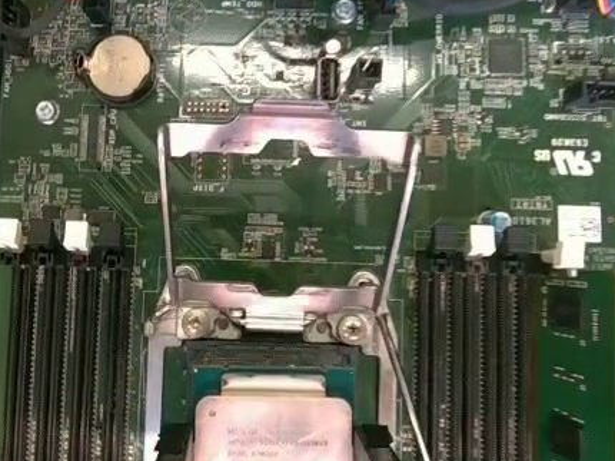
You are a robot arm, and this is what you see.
**To place a cup beside the thin locking lever on the side away from the coin battery at x=115, y=69, should it go left or right of the thin locking lever in the image?**
Right

**If columns are counted from the image's right edge, is the coin battery at x=115, y=69's column number minus the thin locking lever's negative or positive?**
Positive

